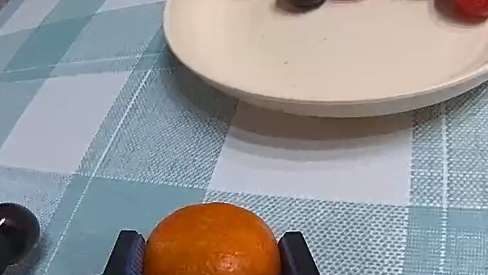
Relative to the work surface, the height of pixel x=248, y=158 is 0.0cm.
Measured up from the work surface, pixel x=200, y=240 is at 3.7cm.
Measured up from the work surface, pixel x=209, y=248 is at 3.6cm.
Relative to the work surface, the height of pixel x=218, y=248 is 3.6cm.
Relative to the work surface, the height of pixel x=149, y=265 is 3.3cm.
